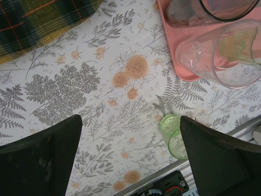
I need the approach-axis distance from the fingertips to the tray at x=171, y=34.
about 21.4cm
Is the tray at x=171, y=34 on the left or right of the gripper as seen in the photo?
right
